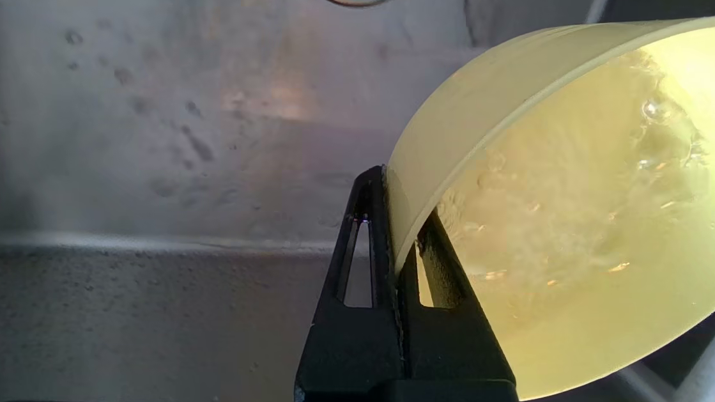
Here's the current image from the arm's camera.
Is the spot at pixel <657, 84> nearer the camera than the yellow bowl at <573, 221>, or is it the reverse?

spot at pixel <657, 84>

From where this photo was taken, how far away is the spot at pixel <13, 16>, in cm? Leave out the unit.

23.5

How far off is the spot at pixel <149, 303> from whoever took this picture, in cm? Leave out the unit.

28.3

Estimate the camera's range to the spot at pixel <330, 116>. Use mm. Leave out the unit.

337

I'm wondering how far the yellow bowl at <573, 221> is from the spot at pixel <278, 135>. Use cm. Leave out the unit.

22.9

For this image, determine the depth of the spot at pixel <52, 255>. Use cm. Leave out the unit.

29.3

